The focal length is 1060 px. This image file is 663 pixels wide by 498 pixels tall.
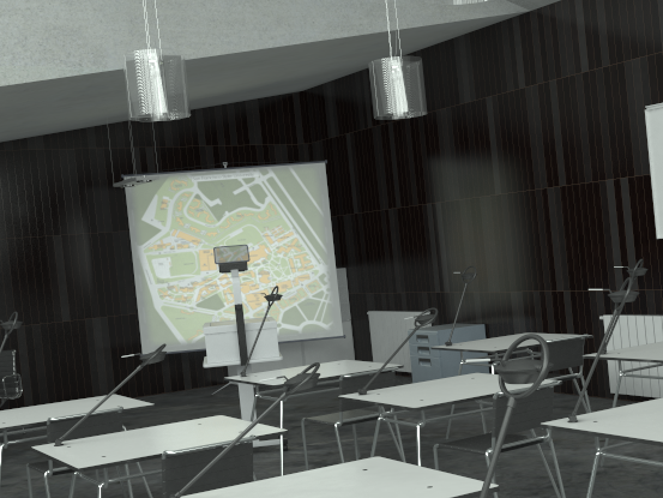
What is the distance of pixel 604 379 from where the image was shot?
28.0ft

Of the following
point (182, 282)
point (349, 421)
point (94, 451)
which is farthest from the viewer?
point (182, 282)

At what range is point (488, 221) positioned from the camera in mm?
9633

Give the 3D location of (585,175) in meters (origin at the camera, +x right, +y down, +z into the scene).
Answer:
(2.05, -0.59, 8.51)

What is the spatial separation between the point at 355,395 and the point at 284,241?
5478 mm

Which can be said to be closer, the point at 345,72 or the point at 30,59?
the point at 30,59

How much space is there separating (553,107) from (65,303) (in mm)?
5298

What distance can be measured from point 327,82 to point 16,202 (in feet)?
11.8

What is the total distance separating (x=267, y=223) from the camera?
10720mm

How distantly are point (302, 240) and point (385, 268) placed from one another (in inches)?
39.6

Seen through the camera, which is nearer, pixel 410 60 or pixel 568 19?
pixel 410 60

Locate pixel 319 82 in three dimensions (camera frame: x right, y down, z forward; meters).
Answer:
(-0.13, -1.82, 11.69)

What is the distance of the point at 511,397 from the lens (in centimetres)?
209

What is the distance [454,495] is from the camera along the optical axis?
3.10 metres

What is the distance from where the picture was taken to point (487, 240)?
967 cm

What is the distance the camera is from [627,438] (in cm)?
371

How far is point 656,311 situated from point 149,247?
16.5 ft

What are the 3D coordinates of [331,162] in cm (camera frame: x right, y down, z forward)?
(0, -97, 1198)

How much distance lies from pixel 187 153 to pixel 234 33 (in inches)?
166

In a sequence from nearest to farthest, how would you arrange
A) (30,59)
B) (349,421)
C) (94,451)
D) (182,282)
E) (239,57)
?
(94,451) < (349,421) < (30,59) < (239,57) < (182,282)

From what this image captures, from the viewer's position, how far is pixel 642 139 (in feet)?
26.2

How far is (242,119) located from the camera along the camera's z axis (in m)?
12.0

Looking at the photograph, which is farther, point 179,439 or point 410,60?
point 410,60
